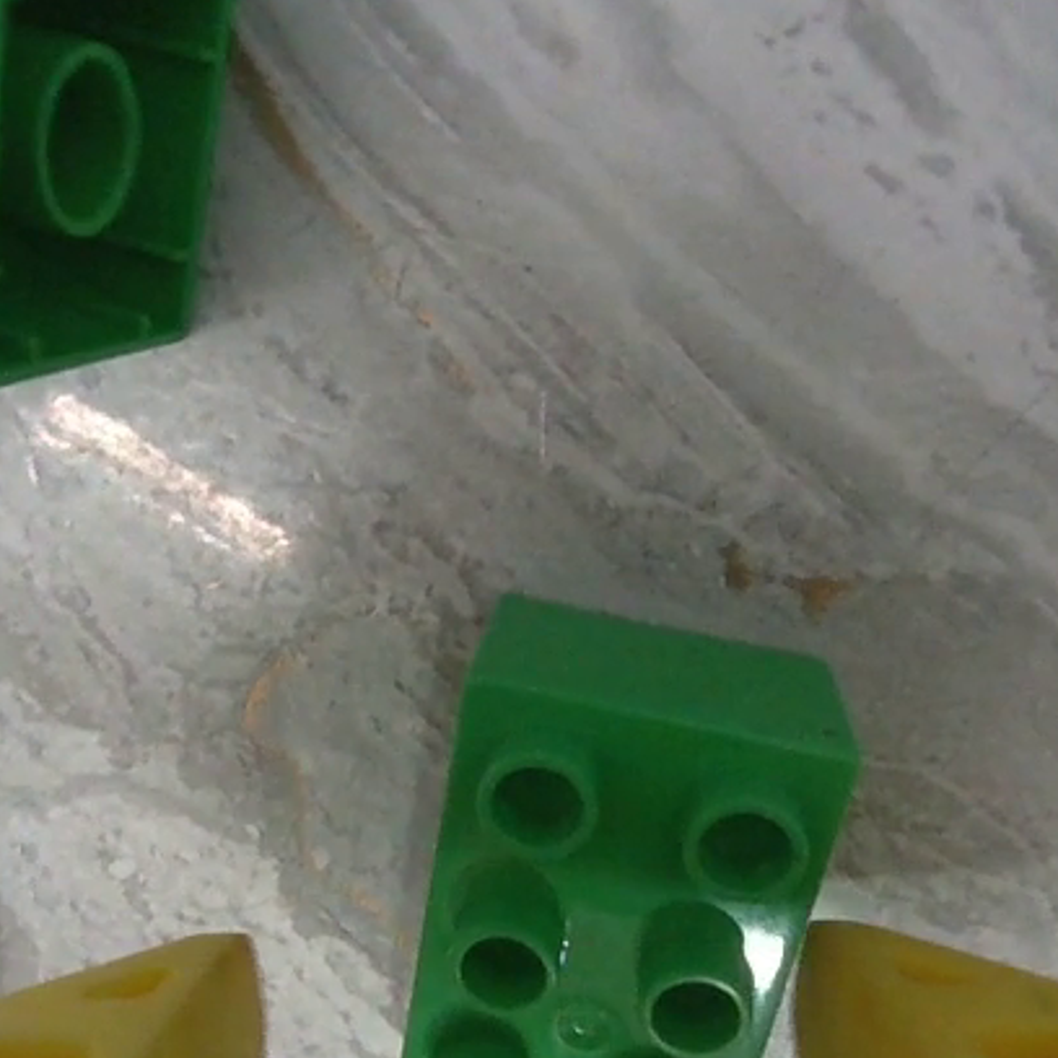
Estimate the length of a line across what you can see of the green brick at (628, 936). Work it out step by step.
True span ~ 3.1 cm
Opposite edges: (429, 902), (789, 965)
Apparent span = sqrt((789 - 429)**2 + (965 - 902)**2) = 365 px
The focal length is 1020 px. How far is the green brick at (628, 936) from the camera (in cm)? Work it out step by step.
Depth = focal length * true span / apparent span = 1020 * 3.1 / 365 = 8.7 cm
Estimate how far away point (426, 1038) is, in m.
0.092
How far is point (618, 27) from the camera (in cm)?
7.9
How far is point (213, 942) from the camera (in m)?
0.087
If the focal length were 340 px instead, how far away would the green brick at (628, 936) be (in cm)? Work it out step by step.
Depth = focal length * true span / apparent span = 340 * 3.1 / 365 = 2.9 cm
